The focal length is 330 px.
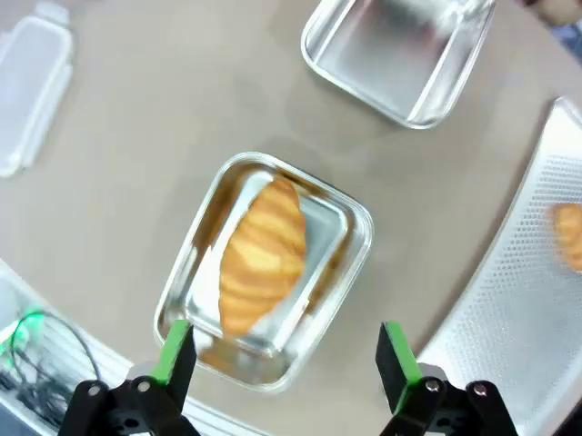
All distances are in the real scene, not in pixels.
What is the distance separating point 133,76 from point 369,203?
0.255 meters

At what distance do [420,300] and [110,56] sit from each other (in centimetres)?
39.8

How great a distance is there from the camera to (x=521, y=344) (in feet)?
1.048

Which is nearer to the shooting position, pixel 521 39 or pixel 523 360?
pixel 521 39

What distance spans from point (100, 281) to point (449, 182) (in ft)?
1.210

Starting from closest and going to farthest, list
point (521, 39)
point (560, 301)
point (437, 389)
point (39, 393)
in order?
point (437, 389) → point (521, 39) → point (560, 301) → point (39, 393)

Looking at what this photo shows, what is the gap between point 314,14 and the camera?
25.4 cm

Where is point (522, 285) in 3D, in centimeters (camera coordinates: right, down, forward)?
(26.1, 6.9, 30.6)

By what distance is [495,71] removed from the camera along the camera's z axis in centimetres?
26.3

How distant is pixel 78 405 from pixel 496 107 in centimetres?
37.4

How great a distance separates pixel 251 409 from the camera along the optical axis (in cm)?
33.5

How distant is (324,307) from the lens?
25.8 centimetres

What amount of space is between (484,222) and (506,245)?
4.1 cm

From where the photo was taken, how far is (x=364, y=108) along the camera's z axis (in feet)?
0.901

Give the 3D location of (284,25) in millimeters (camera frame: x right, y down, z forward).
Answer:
(-7, -179, 259)

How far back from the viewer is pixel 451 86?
0.842 ft

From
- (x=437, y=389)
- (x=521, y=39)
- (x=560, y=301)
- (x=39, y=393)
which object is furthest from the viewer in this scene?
(x=39, y=393)

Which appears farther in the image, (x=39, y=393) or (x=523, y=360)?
(x=39, y=393)

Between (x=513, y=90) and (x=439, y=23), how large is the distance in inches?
4.09

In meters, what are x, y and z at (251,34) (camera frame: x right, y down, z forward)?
(-0.037, -0.172, 0.261)

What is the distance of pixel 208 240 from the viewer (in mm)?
286

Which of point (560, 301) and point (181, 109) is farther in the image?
point (560, 301)

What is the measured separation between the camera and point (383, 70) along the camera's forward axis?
0.265 meters
